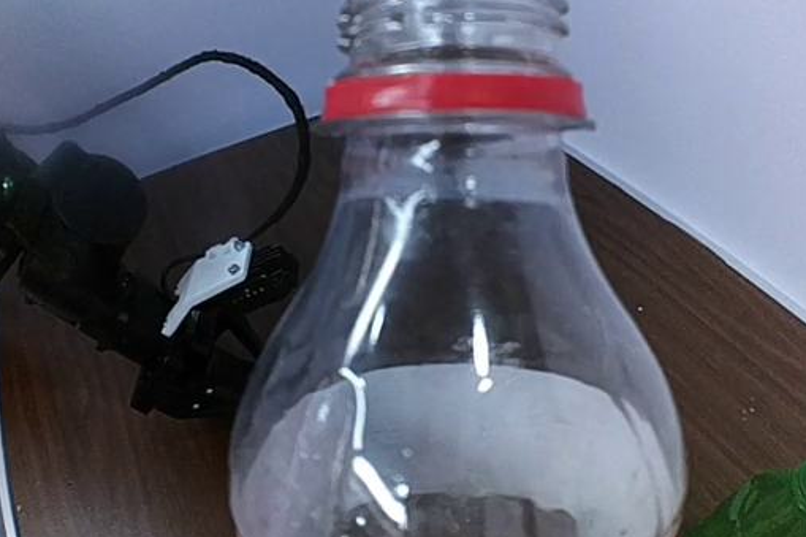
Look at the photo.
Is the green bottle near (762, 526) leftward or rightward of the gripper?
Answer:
Right for the green bottle near (762, 526).
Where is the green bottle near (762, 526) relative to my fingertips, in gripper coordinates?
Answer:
It's 159 millimeters right, 148 millimeters down and 68 millimeters forward in the gripper's frame.
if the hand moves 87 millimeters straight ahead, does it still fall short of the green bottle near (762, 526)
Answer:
no
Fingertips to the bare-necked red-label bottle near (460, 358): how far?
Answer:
The gap is 46 millimeters.
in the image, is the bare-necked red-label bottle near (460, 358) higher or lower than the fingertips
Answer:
The bare-necked red-label bottle near (460, 358) is higher in the image.
